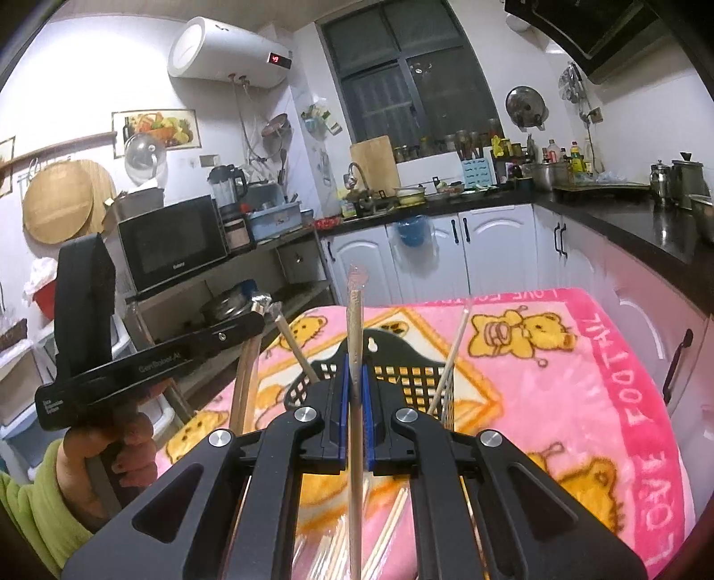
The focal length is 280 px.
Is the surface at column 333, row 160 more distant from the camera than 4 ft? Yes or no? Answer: Yes
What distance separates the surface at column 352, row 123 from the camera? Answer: 6.3 ft
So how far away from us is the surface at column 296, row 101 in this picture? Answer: 5.4 ft
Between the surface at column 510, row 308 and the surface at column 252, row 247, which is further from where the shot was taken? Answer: The surface at column 252, row 247
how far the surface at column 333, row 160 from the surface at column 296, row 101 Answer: 1.9 ft
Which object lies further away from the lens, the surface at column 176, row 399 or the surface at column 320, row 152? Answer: The surface at column 320, row 152
